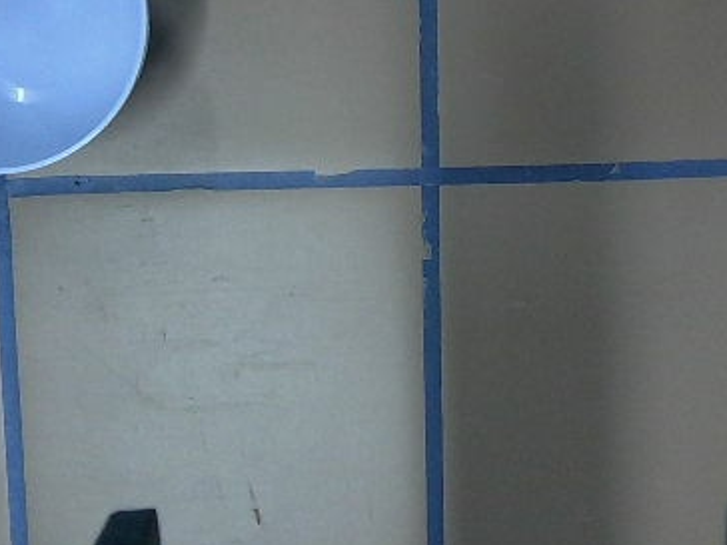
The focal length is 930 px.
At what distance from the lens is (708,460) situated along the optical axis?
545mm

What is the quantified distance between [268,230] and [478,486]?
0.191 meters

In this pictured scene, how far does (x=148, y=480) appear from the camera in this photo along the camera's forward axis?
1.797 ft

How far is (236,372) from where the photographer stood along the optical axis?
0.535 m

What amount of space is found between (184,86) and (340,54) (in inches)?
3.46

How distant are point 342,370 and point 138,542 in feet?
1.304

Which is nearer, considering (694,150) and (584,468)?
(694,150)

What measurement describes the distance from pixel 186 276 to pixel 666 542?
0.317 meters

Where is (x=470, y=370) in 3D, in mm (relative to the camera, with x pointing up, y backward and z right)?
(-55, -535, 61)

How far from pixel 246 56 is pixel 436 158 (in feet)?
0.390

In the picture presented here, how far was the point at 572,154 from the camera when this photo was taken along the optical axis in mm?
512

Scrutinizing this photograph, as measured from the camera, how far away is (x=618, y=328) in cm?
53.0

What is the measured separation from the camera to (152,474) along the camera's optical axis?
1.794 feet

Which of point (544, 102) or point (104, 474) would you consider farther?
point (104, 474)

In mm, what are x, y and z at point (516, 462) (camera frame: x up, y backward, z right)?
(-109, -545, 88)

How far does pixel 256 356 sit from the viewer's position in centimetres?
53.4

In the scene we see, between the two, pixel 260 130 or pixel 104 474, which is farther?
pixel 104 474

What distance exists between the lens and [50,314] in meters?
0.529

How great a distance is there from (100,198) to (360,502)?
0.229 meters

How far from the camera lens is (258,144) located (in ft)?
1.676

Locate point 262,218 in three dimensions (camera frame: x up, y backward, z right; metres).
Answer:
(0.030, -0.519, -0.057)
